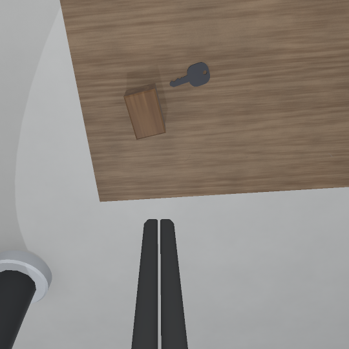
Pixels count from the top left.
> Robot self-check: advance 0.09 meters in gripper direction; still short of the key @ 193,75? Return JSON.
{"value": true}
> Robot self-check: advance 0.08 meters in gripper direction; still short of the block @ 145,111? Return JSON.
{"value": true}
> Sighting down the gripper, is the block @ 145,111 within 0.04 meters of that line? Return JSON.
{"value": false}
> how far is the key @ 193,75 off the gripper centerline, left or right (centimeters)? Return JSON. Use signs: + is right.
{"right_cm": 3.6}
